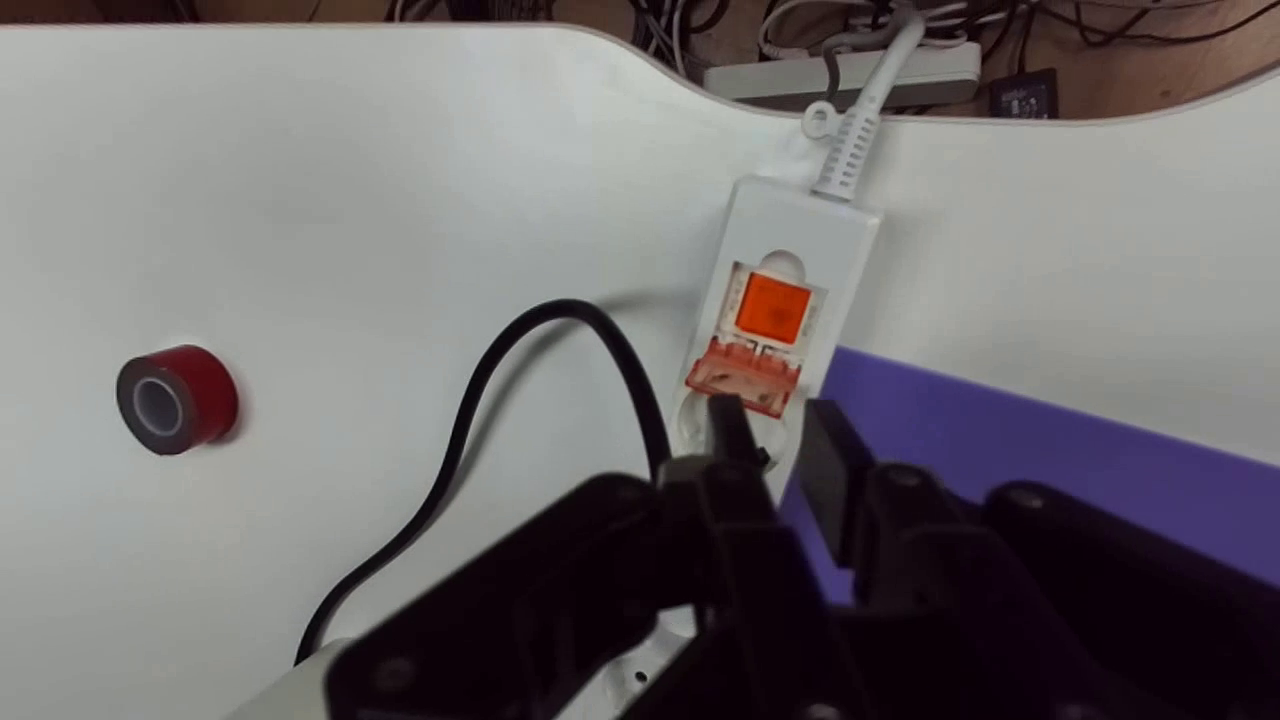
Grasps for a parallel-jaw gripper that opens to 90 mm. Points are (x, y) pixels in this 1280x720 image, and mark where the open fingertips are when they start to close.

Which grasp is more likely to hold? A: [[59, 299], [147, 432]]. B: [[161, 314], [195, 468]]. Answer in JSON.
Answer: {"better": "B", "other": "misses"}

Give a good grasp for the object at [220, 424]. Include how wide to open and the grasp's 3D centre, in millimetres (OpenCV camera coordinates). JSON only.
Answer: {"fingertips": [[157, 329], [221, 457]], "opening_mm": 73, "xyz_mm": [-237, 16, 383]}

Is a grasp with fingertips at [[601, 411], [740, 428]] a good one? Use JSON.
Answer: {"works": true}

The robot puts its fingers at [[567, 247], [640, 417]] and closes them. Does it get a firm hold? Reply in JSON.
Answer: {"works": false, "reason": "slips"}

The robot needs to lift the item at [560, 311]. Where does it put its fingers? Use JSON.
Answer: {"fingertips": [[600, 397], [714, 367]]}

